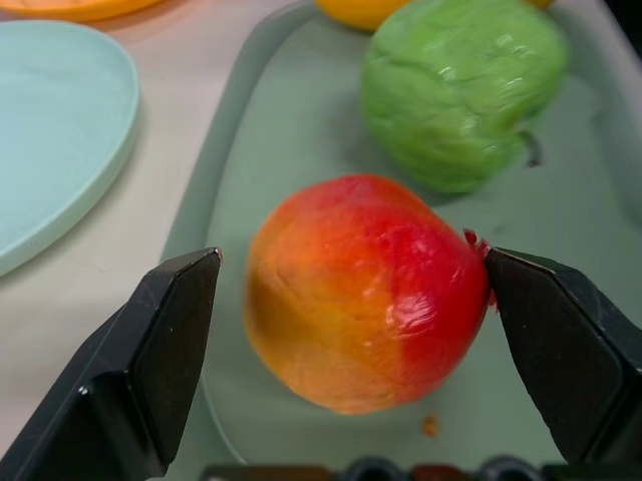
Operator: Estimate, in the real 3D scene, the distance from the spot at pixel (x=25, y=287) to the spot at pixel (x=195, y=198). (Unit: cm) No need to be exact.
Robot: 8 cm.
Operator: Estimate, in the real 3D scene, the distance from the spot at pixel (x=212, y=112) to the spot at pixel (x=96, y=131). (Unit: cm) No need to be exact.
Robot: 6 cm.
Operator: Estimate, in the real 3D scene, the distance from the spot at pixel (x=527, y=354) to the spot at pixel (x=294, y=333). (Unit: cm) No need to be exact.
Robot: 5 cm.
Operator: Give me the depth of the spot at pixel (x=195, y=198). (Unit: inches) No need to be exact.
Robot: 7 in.
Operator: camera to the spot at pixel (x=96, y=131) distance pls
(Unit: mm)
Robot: 199 mm.
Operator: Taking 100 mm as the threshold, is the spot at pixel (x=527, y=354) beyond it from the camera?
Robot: Nope.
